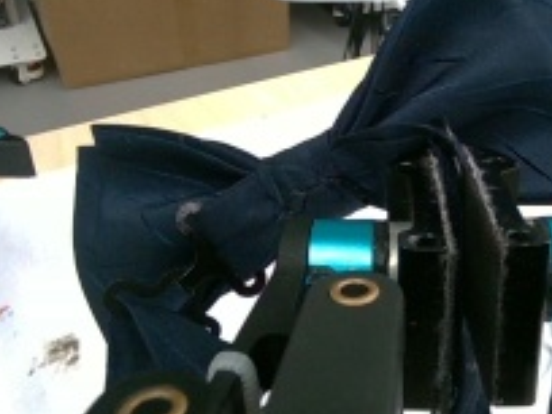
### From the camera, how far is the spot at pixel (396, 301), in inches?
about 2.6 in

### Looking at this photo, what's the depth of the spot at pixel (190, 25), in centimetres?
about 195.4 cm

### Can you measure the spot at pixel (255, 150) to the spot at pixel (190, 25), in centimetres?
about 156.6 cm

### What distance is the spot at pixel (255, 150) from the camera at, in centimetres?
about 50.6 cm

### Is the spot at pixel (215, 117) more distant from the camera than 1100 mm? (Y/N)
N

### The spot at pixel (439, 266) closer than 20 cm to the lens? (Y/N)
Y

